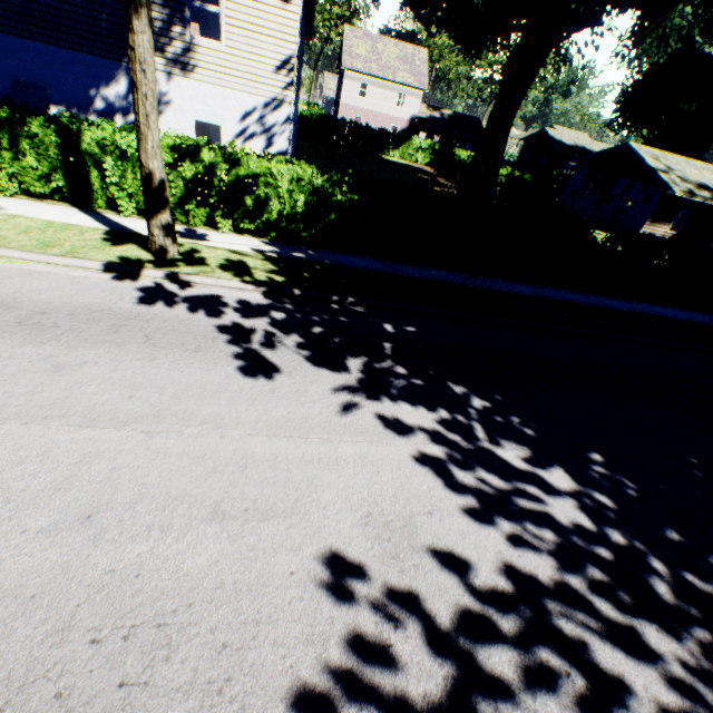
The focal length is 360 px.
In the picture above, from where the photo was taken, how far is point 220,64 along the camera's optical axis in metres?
10.8

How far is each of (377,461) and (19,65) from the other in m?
15.1

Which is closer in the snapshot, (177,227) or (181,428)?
(181,428)

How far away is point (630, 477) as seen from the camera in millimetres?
5918

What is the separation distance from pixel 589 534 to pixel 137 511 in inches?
224

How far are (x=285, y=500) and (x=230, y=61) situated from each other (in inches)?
506

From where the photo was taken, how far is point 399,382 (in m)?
6.70

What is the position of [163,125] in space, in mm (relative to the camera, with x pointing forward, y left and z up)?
(11562, 6269, 7498)

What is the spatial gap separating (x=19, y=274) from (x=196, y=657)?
25.4ft

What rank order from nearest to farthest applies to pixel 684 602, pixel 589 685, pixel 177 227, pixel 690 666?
pixel 589 685, pixel 690 666, pixel 684 602, pixel 177 227

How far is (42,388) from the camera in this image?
4902 mm

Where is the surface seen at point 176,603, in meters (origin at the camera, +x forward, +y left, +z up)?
(3.30, 1.66, -2.28)

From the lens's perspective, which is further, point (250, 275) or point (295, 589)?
point (250, 275)

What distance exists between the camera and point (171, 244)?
8453 mm

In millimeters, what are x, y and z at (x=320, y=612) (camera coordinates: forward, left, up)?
(3482, 354, -2498)

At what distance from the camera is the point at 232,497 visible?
4.22 m

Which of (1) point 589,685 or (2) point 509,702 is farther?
(1) point 589,685

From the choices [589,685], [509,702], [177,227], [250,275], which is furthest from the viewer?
[177,227]

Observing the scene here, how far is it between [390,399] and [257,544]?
10.4 feet

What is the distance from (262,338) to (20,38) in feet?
39.0

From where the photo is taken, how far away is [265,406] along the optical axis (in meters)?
5.50

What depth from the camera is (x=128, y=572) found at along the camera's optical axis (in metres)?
3.41

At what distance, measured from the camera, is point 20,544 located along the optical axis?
341 cm
